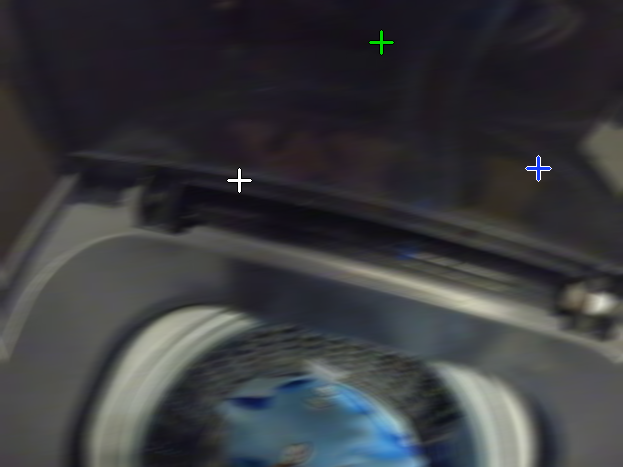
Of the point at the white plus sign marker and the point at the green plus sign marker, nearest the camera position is the point at the green plus sign marker.
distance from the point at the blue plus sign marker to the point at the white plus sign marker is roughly 13.6 cm
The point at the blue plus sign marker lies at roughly 14.4 cm from the camera.
